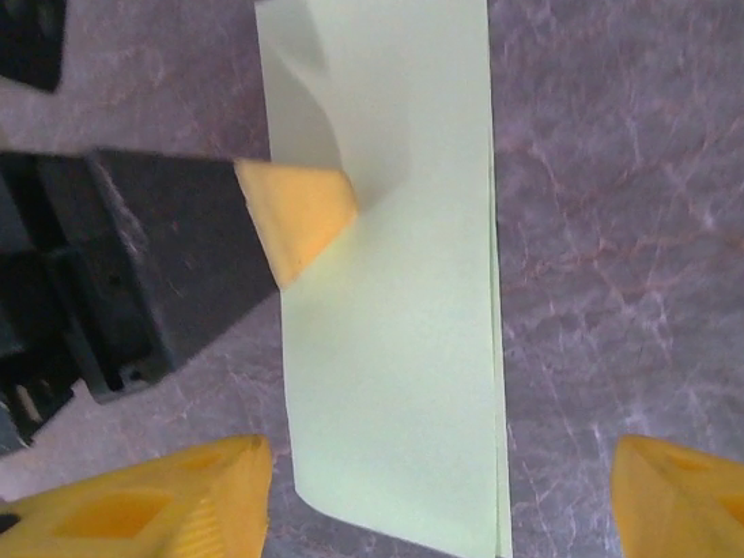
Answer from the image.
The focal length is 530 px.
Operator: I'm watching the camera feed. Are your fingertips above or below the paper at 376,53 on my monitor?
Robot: below
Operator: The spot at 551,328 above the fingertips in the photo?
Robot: yes
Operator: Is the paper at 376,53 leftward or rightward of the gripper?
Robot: left
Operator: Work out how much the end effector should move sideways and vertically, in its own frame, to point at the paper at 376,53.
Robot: left by 2.3 centimeters, then up by 5.7 centimeters
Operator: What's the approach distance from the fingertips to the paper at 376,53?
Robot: 12.5 centimeters
